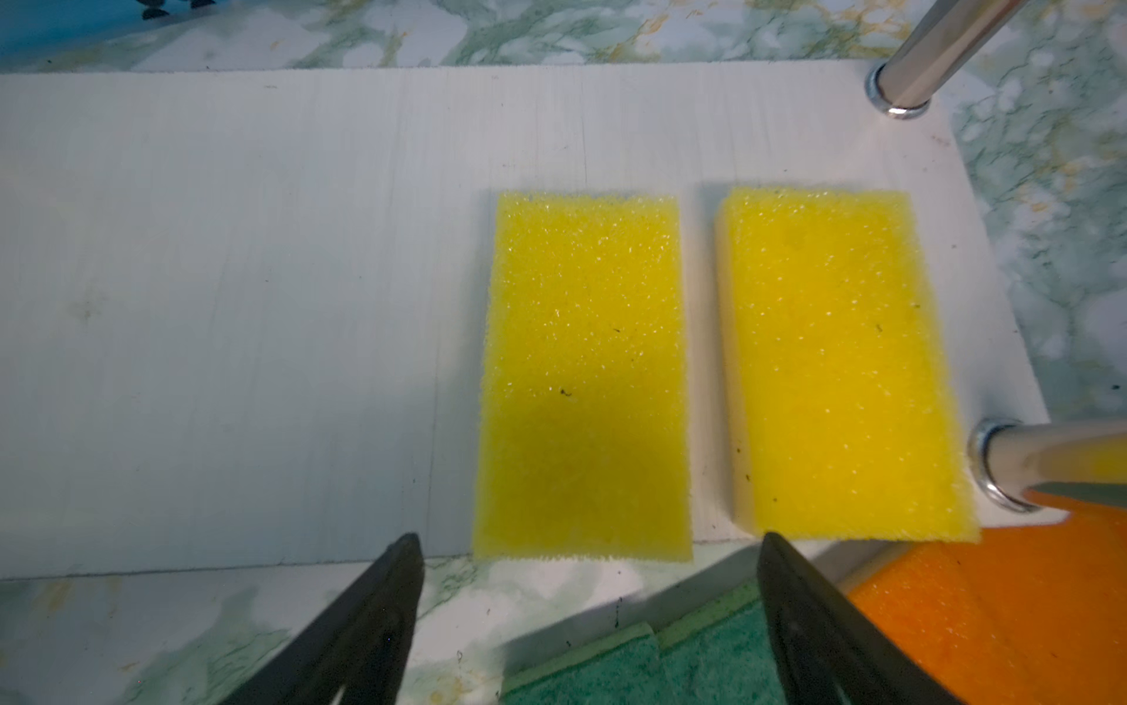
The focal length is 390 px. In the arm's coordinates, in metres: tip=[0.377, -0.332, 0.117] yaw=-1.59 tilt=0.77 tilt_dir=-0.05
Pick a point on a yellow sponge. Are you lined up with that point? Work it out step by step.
Yellow sponge: at (584, 424)
Where the gripper would land, going straight down: (581, 536)
Error right in the image ≈ 0.001 m
Error up in the image ≈ 0.030 m
Image right, in the arm's axes = (cos(yaw), sin(yaw)) = (cos(-1.59), sin(-1.59)) = (-0.019, -1.000)
Image up, in the arm's axes = (-sin(yaw), cos(yaw)) = (1.000, -0.019)
Move = error right × image right + error up × image up = 0.001 × (-0.019, -1.000) + 0.030 × (1.000, -0.019) = (0.030, -0.002) m
Goal = tip + move = (0.377, -0.332) + (0.030, -0.002) = (0.407, -0.334) m
Distance to move = √(0.030² + (-0.002)²) = 0.030 m
Lined up (within 0.02 m)? 0.030 ≥ 0.02, so no
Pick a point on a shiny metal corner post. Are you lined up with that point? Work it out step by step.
Shiny metal corner post: at (957, 25)
Where the gripper would land, going straight down: (581, 536)
Error right in the image ≈ 0.147 m
Error up in the image ≈ 0.169 m
Image right, in the arm's axes = (cos(yaw), sin(yaw)) = (cos(-1.59), sin(-1.59)) = (-0.019, -1.000)
Image up, in the arm's axes = (-sin(yaw), cos(yaw)) = (1.000, -0.019)
Move = error right × image right + error up × image up = 0.147 × (-0.019, -1.000) + 0.169 × (1.000, -0.019) = (0.166, -0.150) m
Goal = tip + move = (0.377, -0.332) + (0.166, -0.150) = (0.543, -0.482) m
Distance to move = √(0.166² + (-0.150)²) = 0.224 m
Lined up (within 0.02 m)? 0.224 ≥ 0.02, so no
